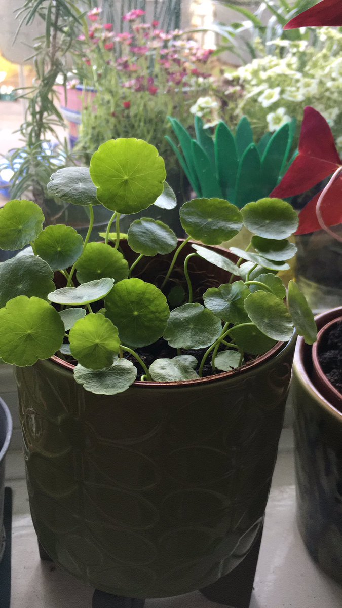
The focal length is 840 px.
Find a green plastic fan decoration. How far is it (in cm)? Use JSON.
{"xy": [233, 160], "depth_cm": 70.4}
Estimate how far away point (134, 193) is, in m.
0.46
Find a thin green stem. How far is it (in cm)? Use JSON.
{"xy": [84, 243], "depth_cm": 49.6}
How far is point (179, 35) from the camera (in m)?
0.80
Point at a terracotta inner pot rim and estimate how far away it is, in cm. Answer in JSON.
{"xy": [204, 379], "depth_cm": 44.0}
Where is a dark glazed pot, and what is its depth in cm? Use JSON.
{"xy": [153, 472], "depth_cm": 45.8}
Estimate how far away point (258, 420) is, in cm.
47.1
